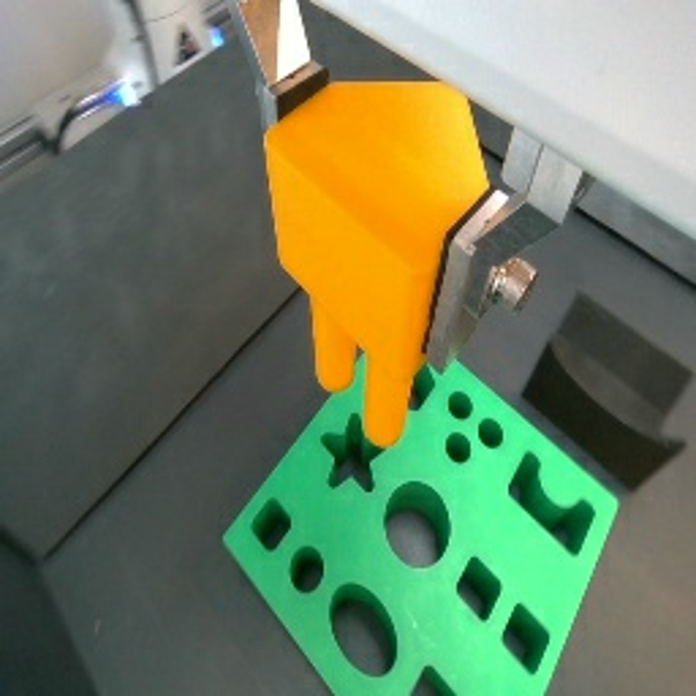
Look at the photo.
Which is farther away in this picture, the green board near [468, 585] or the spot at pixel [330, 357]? The green board near [468, 585].
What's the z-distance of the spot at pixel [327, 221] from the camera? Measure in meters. About 0.129 m.
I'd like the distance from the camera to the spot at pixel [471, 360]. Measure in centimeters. About 46.3 cm.
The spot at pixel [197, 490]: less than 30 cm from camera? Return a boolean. False
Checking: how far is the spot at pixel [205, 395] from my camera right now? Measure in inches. About 17.8 in.
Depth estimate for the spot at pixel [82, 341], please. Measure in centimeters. About 48.8 cm.
